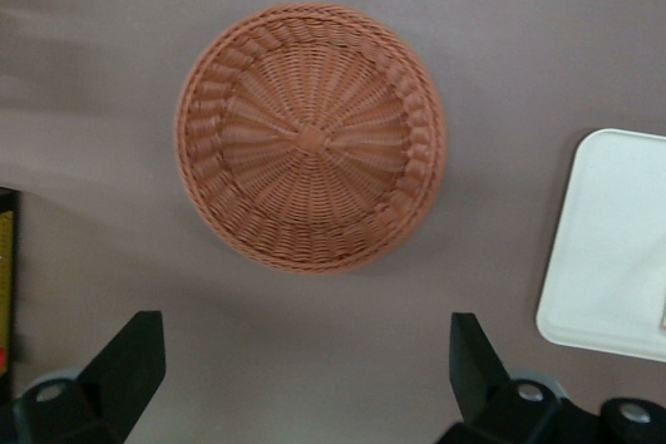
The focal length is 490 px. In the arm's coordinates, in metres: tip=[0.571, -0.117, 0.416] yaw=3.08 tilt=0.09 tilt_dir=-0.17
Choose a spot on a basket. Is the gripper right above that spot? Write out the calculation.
Basket: pixel (311, 138)
Where the gripper would land: (366, 154)
Offset right in the image ≈ -0.063 m
Offset up in the image ≈ 0.019 m
Image right, in the arm's axes = (cos(yaw), sin(yaw)) = (cos(3.08), sin(3.08)) = (-0.998, 0.062)
Image up, in the arm's axes = (-sin(yaw), cos(yaw)) = (-0.062, -0.998)
Move = offset right × image right + offset up × image up = -0.063 × (-0.998, 0.062) + 0.019 × (-0.062, -0.998) = (0.062, -0.023) m
Target = tip + move = (0.571, -0.117) + (0.062, -0.023) = (0.633, -0.140) m
Length of the move = √(0.062² + (-0.023)²) = 0.066 m
Lined up (within 0.02 m)? 0.066 ≥ 0.02, so no
